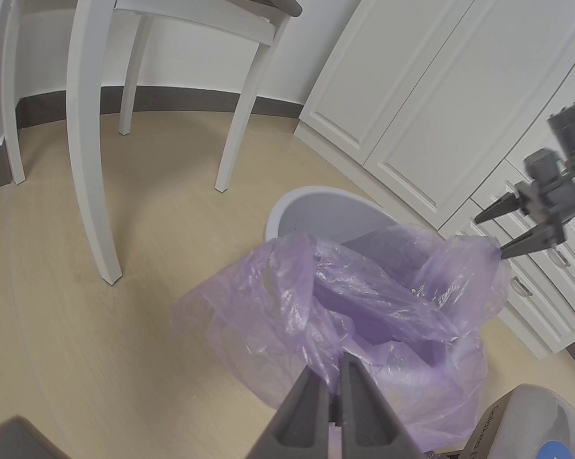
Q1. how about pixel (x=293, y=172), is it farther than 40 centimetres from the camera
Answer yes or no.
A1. yes

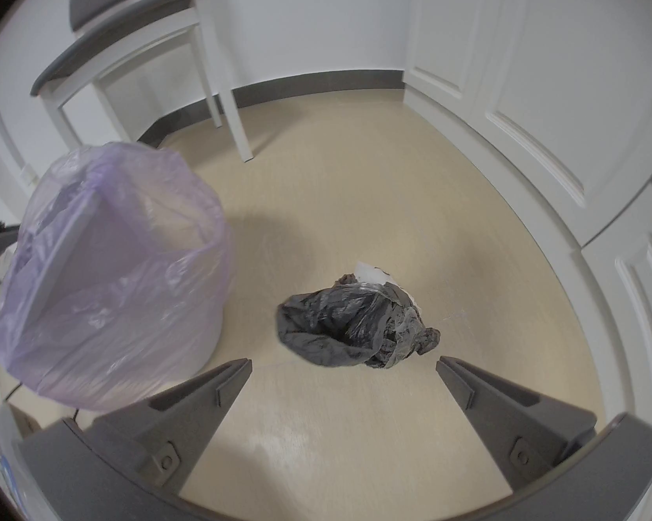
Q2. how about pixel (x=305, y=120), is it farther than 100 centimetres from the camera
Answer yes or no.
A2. no

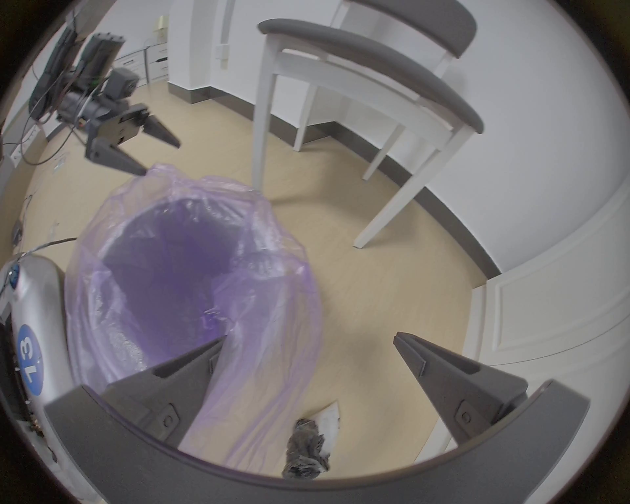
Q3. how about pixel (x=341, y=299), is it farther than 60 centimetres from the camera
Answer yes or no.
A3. no

